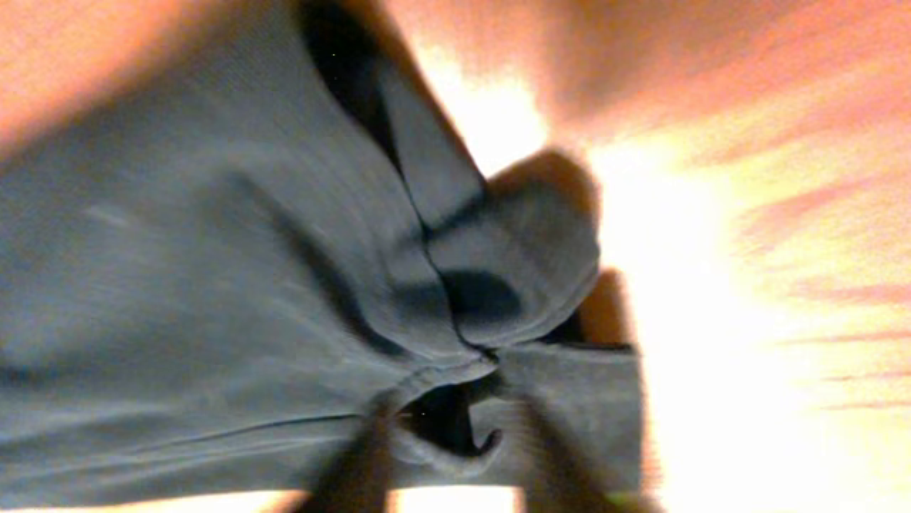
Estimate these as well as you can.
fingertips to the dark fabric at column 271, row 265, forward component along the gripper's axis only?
61 millimeters.
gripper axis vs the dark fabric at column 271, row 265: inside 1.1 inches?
No.
